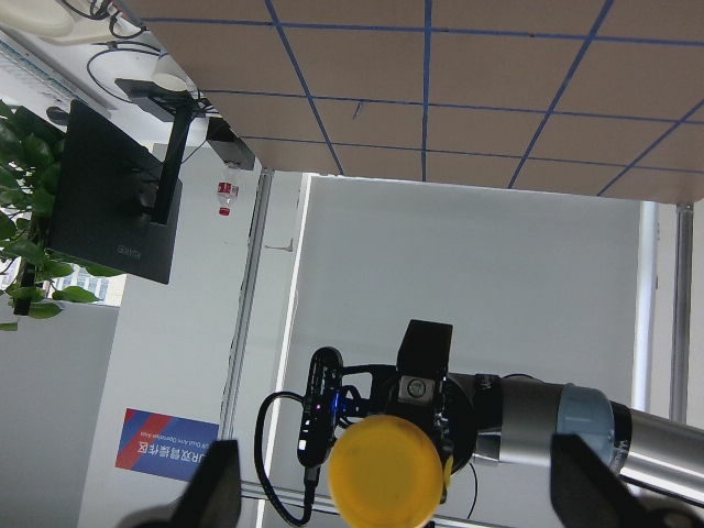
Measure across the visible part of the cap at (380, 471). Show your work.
Real span ≈ 6.3 cm
Opposite edges: (328, 471), (443, 471)
Apparent span = 443 - 328 = 115 px
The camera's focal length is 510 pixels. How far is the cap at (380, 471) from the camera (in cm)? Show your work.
Depth = focal length × real span / apparent span = 510 × 6.3 / 115 = 27.9 cm
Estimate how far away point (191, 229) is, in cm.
269.1
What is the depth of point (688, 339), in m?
1.410
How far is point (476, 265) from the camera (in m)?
2.552
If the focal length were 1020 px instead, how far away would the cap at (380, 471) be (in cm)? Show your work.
Depth = focal length × real span / apparent span = 1020 × 6.3 / 115 = 55.9 cm
